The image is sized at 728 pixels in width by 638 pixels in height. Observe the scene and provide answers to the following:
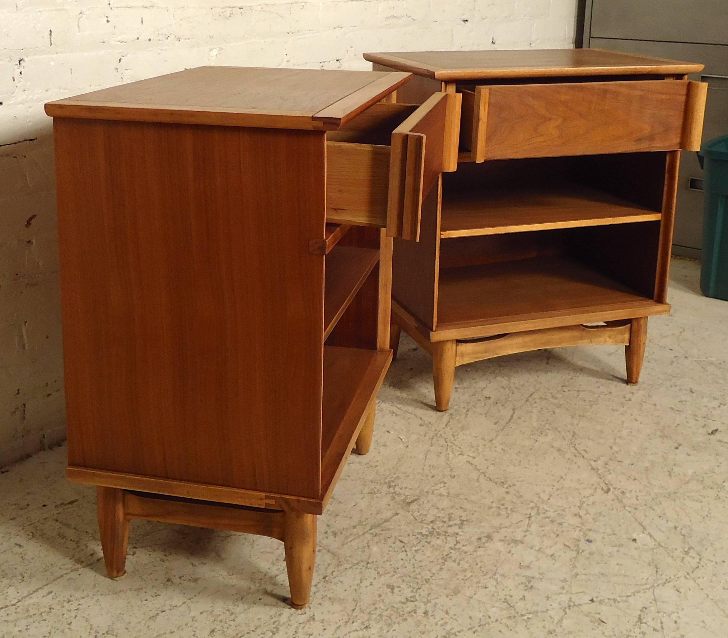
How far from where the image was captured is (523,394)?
213 centimetres

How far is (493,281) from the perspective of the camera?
2254 mm

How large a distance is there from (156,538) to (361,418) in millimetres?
459

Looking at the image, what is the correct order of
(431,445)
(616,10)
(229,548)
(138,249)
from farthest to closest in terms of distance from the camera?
1. (616,10)
2. (431,445)
3. (229,548)
4. (138,249)

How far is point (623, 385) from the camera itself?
7.20 ft

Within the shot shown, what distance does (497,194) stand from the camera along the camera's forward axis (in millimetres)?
2203

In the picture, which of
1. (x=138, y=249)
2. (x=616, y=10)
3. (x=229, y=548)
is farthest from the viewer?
(x=616, y=10)

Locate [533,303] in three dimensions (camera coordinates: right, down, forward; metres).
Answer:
(0.44, -0.04, 2.11)

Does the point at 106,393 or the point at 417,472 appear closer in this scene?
the point at 106,393

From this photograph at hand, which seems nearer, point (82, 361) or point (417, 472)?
point (82, 361)

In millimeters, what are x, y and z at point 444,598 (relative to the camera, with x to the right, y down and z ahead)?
(137, 476, 1369)

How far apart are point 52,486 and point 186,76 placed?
892 mm

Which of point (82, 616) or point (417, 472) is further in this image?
point (417, 472)

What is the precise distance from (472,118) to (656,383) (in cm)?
94

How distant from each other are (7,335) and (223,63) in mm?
858

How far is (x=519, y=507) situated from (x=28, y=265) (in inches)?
45.4

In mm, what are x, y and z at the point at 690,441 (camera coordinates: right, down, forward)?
(772, 289, 1903)

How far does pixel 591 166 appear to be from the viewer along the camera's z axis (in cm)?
234

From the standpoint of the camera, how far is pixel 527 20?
3014 mm

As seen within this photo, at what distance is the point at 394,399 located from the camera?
2.11 m

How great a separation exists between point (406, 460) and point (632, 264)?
0.89 m

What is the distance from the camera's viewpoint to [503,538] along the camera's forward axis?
1.54 metres

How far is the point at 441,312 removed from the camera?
6.65 feet
